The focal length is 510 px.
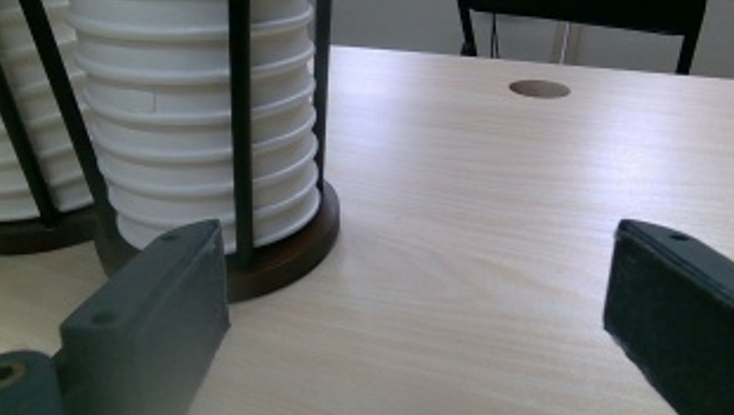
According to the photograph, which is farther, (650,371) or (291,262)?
(291,262)

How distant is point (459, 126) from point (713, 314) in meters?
0.294

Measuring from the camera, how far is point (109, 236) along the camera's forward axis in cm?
21.4

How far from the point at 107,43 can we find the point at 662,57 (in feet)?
5.061

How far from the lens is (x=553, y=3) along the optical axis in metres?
0.919

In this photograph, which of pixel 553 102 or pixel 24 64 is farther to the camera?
pixel 553 102

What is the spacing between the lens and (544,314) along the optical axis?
0.629 ft

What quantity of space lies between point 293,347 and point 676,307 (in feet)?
0.422

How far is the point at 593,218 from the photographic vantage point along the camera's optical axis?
9.88 inches

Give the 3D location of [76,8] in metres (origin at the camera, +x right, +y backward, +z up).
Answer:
(-0.093, -0.164, 0.064)

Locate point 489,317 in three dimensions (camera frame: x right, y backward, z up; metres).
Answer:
(0.046, -0.191, -0.041)

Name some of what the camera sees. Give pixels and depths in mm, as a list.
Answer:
- holder (263, 253): 205 mm

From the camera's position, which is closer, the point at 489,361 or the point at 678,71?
the point at 489,361

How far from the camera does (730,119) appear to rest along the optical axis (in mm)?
363

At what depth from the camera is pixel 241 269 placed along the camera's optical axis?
0.198 meters

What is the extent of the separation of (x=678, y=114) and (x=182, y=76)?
0.357 meters

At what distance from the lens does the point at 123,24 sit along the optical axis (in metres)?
0.157

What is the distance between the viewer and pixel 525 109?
1.258 feet
